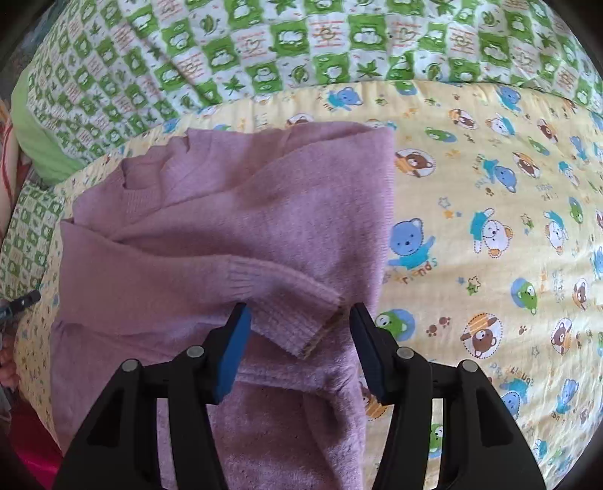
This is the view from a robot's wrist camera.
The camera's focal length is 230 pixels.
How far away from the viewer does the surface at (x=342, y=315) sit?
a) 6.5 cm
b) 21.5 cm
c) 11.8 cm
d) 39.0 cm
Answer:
c) 11.8 cm
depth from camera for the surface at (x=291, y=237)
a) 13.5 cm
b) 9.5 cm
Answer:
a) 13.5 cm
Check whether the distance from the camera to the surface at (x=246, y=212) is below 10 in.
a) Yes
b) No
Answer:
a) Yes
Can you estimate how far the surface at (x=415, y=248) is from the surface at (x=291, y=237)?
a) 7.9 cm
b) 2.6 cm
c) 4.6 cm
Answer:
a) 7.9 cm
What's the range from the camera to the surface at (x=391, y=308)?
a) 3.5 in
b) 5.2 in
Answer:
b) 5.2 in
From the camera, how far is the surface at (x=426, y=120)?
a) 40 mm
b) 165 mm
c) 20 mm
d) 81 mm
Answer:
b) 165 mm
